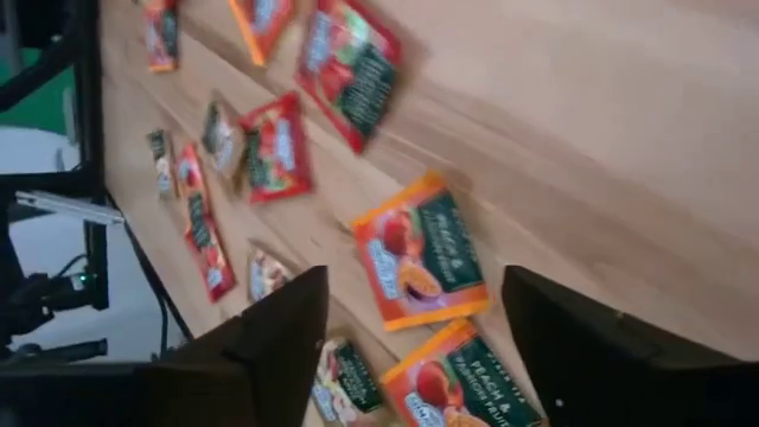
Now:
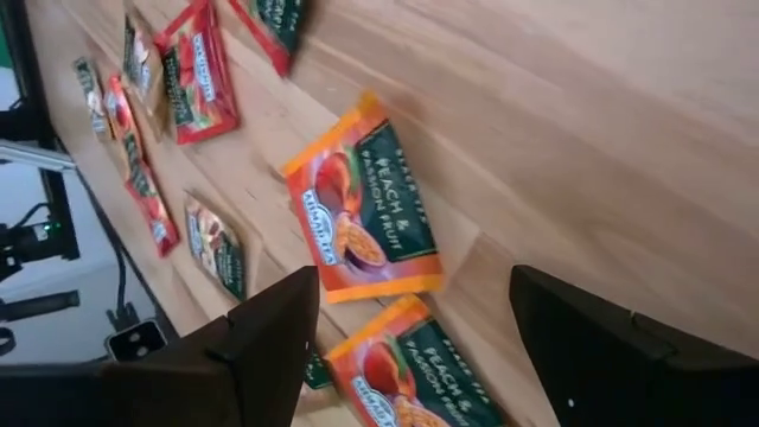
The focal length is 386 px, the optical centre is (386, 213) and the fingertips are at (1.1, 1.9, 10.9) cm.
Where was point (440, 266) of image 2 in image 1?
[486, 293]
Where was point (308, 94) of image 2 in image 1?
[378, 168]
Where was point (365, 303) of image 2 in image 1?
[420, 329]
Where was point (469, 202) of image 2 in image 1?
[503, 245]
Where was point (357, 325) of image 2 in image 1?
[411, 349]
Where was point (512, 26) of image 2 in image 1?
[532, 129]
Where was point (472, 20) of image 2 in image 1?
[506, 124]
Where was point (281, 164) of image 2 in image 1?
[349, 220]
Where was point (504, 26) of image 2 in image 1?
[527, 129]
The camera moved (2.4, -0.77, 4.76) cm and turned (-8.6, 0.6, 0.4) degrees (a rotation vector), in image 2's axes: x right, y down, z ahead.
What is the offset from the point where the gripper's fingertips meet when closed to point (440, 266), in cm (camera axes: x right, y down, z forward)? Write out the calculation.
Same point in image 1: (486, 293)
Lens distortion: small
Without the rotation = (486, 293) rotated by (8.6, -0.6, -0.4) degrees = (480, 233)
Disparity in x = 480 - 440 = 40 px
Pixels from centre = 480 - 386 = 94 px
Depth = (focal length * move right - pixels from centre * move ahead) / disparity = (386 * 2.4 - 94 * 4.76) / 40 = (926.4 - 447.44) / 40 = 478.96 / 40 = 12.0 cm
Right of the camera = (x - centre x) * depth / focal length = (440 - 386) * 12.0 / 386 = 1.7 cm
Down from the camera = (y - centre y) * depth / focal length = (266 - 213) * 12.0 / 386 = 1.6 cm
From the fingertips = (right, down, depth) - fingertips = (1.7, 1.6, 12.0) - (1.1, 1.9, 10.9) = (0.6, -0.3, 1.1) cm
Between the fingers? maybe
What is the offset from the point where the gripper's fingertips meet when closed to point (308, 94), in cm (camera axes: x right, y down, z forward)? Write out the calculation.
Same point in image 1: (378, 168)
Lens distortion: small
Without the rotation = (378, 168) rotated by (8.6, -0.6, -0.4) degrees = (373, 108)
Disparity in x = 373 - 308 = 65 px
Pixels from centre = 373 - 386 = -13 px
Depth = (focal length * move right - pixels from centre * move ahead) / disparity = (386 * 2.4 - (-13) * 4.76) / 65 = (926.4 - (-61.88)) / 65 = 988.28 / 65 = 15.2 cm
Right of the camera = (x - centre x) * depth / focal length = (308 - 386) * 15.2 / 386 = -3.1 cm
Down from the camera = (y - centre y) * depth / focal length = (94 - 213) * 15.2 / 386 = -4.7 cm
From the fingertips = (right, down, depth) - fingertips = (-3.1, -4.7, 15.2) - (1.1, 1.9, 10.9) = (-4.2, -6.6, 4.3) cm
Between the fingers? no
